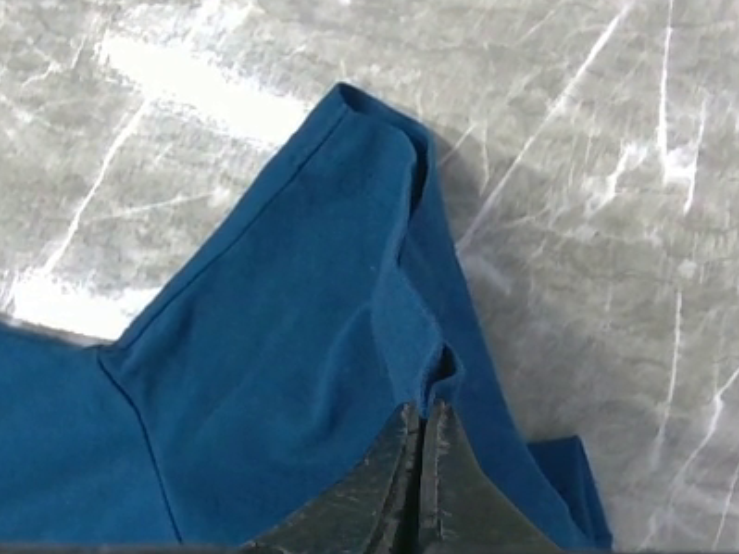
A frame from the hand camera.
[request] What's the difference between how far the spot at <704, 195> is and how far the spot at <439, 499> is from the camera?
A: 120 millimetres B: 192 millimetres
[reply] A
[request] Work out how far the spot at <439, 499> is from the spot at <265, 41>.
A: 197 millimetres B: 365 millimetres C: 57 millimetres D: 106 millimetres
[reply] A
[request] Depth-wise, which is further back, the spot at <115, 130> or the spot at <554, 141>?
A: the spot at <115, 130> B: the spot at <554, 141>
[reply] A
